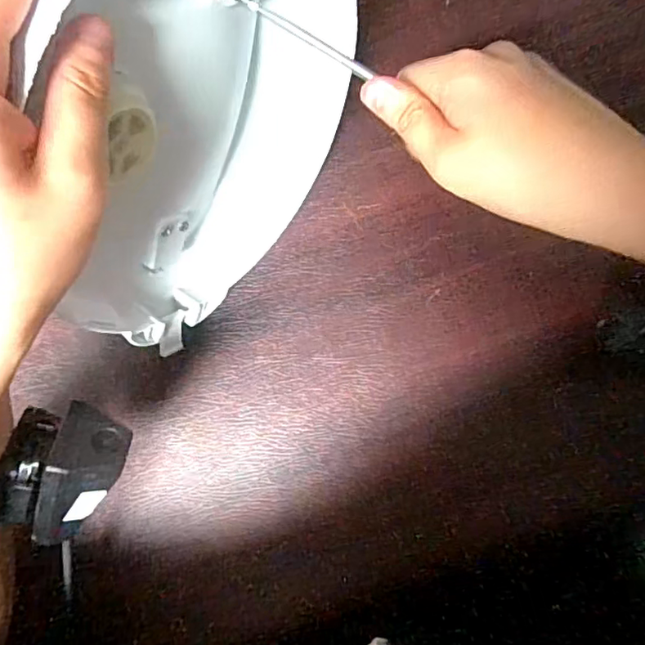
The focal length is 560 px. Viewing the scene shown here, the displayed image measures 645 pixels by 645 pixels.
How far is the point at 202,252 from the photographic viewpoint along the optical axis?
333mm

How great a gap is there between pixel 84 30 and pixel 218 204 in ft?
0.534

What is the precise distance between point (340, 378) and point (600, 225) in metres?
0.172

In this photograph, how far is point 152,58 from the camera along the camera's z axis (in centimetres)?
21.9

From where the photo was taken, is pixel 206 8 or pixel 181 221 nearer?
pixel 206 8

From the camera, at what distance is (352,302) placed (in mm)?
351

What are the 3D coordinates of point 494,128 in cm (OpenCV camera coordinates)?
(7.2, -8.1, 22.8)

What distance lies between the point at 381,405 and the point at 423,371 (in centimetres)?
3.3

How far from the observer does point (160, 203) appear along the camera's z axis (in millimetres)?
277

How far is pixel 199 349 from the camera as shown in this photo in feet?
1.173

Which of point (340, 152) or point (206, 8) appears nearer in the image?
point (206, 8)

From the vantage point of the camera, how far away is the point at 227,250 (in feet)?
1.112

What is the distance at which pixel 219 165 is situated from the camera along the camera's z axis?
1.041ft

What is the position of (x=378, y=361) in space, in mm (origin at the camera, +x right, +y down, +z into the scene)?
(34, 24, 347)

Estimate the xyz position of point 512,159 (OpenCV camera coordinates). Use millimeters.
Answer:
(80, -68, 232)

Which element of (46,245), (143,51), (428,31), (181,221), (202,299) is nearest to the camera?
(46,245)

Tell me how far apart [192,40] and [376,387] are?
0.215m

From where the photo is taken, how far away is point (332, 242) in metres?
0.355

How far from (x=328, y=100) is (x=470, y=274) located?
13.8 centimetres

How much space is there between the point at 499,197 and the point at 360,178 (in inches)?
5.33

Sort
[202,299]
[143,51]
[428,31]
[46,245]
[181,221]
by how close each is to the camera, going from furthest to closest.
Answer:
[428,31] > [202,299] > [181,221] > [143,51] > [46,245]

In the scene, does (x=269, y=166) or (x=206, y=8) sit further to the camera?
(x=269, y=166)

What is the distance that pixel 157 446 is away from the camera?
13.95 inches
